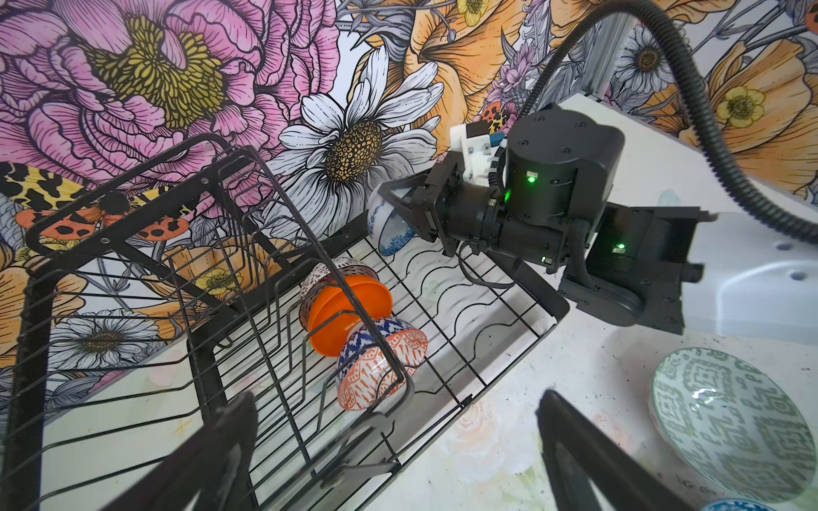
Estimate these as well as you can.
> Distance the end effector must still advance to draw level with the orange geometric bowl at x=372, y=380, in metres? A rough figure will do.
0.15 metres
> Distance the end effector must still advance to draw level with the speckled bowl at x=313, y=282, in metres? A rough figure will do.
0.23 metres
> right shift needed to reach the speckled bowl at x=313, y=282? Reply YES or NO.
NO
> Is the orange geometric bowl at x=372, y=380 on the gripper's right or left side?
left
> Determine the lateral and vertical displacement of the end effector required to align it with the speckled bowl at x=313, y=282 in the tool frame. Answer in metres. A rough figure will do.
0.10 metres to the left, 0.10 metres down
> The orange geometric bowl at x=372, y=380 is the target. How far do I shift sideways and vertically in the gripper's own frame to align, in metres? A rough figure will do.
0.02 metres to the left, 0.16 metres down
